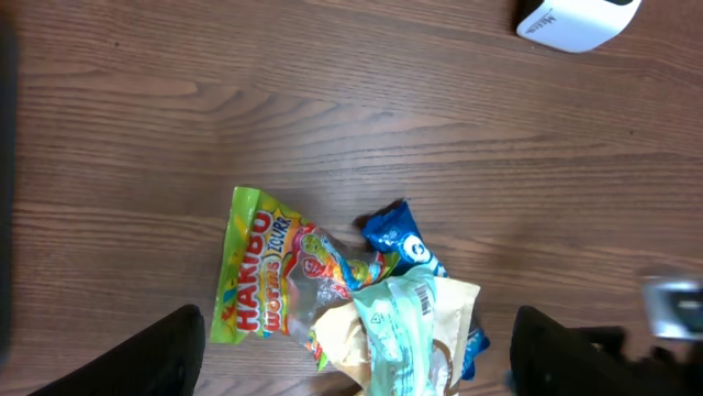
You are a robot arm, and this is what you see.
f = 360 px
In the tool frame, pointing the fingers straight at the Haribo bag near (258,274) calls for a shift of 8 centimetres to the left and 13 centimetres down.
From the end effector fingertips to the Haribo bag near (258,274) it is 24 centimetres.
